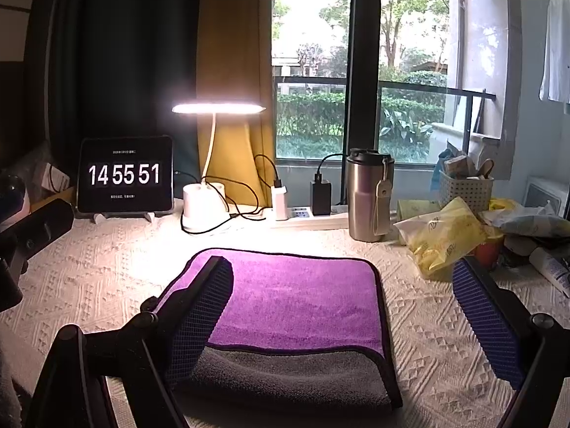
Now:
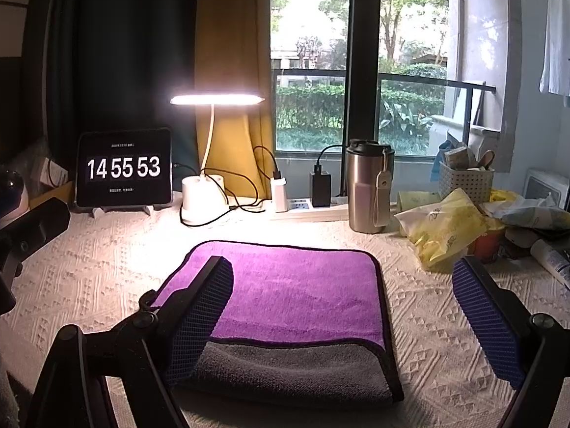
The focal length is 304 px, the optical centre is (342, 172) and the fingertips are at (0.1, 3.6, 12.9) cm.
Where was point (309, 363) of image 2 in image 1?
[309, 370]
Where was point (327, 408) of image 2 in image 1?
[326, 414]
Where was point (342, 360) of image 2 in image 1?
[342, 368]
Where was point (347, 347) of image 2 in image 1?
[347, 355]
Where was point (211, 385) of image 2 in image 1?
[212, 390]
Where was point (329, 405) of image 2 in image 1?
[328, 411]
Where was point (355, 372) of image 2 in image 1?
[354, 379]
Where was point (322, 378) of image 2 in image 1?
[322, 384]
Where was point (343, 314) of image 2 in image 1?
[343, 322]
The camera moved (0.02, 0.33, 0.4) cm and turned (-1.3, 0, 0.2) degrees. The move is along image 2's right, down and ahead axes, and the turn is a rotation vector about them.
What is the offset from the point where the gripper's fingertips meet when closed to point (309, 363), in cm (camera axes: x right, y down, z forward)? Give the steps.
In image 1: (309, 370)
Lens distortion: too large to triangulate
Depth by eye: about 25.4 cm
Right of the camera: about -3.3 cm
Down from the camera: about 18.7 cm
From the fingertips = (right, down, depth) - fingertips = (-3.3, 18.7, 25.4) - (0.1, 3.6, 12.9) = (-3.4, 15.1, 12.5) cm
Would the fingertips close on that exact spot? no
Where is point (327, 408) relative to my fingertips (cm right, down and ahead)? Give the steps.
In image 1: (326, 414)
Lens distortion: too large to triangulate
Depth by eye: about 20.1 cm
Right of the camera: about -1.3 cm
Down from the camera: about 20.1 cm
From the fingertips = (right, down, depth) - fingertips = (-1.3, 20.1, 20.1) - (0.1, 3.6, 12.9) = (-1.4, 16.5, 7.2) cm
Would the fingertips close on that exact spot? no
